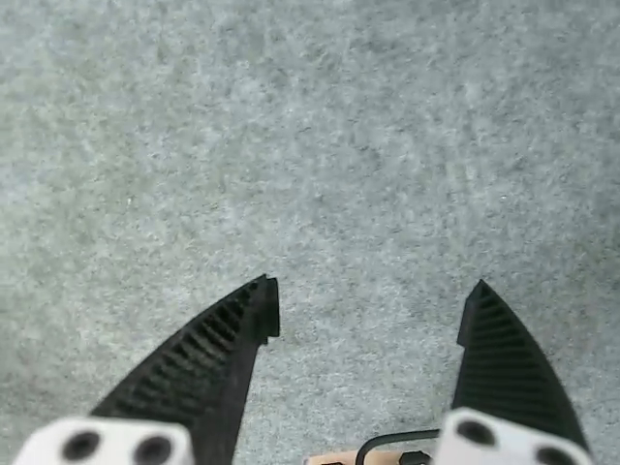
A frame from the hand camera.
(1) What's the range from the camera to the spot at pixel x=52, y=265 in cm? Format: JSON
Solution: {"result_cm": 23.0}
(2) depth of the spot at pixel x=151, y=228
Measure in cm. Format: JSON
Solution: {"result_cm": 21.7}
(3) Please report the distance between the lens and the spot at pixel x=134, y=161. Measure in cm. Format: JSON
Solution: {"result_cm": 20.3}
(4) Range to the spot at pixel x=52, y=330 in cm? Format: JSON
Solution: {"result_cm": 24.8}
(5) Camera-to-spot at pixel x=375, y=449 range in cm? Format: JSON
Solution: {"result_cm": 27.6}
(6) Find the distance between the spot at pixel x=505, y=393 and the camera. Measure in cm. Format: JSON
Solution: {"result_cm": 8.6}
